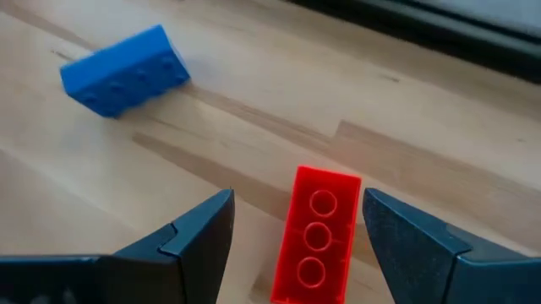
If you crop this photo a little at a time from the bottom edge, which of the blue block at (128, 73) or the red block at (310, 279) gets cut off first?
the red block
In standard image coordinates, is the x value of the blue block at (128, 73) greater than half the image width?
no
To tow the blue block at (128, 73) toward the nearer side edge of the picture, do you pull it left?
yes
